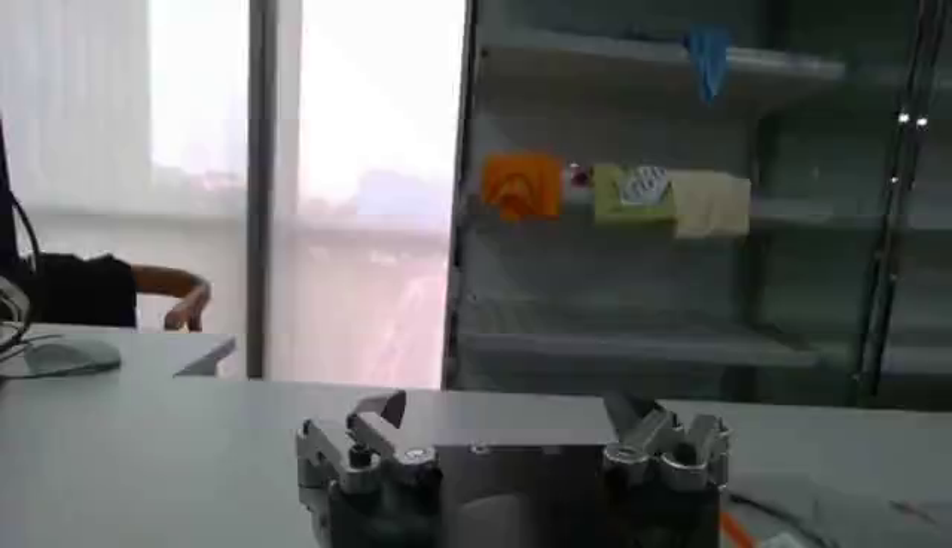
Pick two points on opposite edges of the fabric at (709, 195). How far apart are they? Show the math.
True span ≈ 15.4 cm
Opposite edges: (709, 171), (709, 236)
Span in pixels = 236 - 171 = 65 px
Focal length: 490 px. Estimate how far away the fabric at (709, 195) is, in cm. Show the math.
Depth = focal length * true span / span in pixels = 490 * 15.4 / 65 = 116.1 cm
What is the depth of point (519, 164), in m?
1.12
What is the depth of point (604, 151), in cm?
153.4
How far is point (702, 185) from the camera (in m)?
1.16
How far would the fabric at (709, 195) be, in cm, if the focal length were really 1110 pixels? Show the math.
Depth = focal length * true span / span in pixels = 1110 * 15.4 / 65 = 263.0 cm
